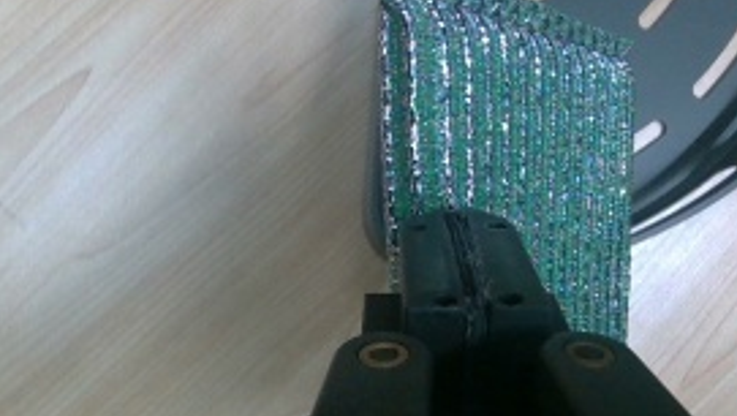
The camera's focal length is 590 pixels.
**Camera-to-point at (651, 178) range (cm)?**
Approximately 26 cm.

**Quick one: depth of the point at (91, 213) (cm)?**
Approximately 24 cm.

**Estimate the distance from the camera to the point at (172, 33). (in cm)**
Approximately 25 cm.

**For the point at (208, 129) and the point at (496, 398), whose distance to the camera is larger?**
The point at (208, 129).

